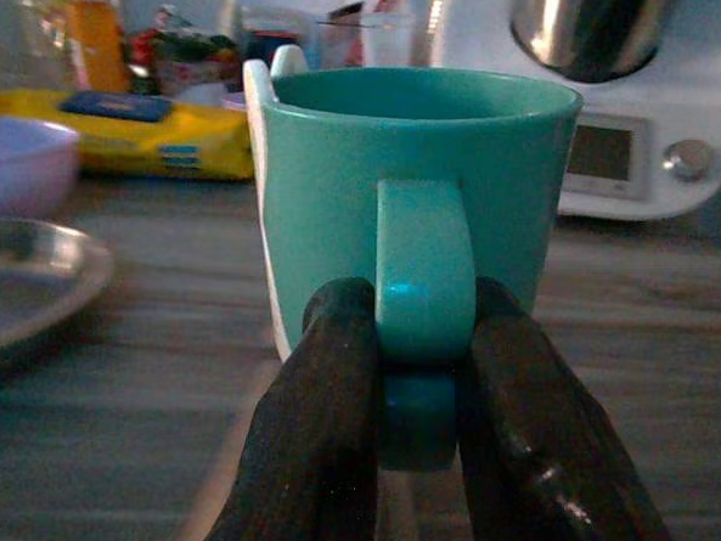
nearest to cam (pixel (159, 534)|pixel (392, 15)) = pixel (159, 534)
pixel (170, 364) vs pixel (398, 60) closest = pixel (170, 364)
pixel (660, 120) distance from viewpoint (centimeters) = 45.6
pixel (313, 336) or pixel (163, 41) farther away = pixel (163, 41)
pixel (398, 60)–pixel (660, 120) distance (centimeters) = 32.7
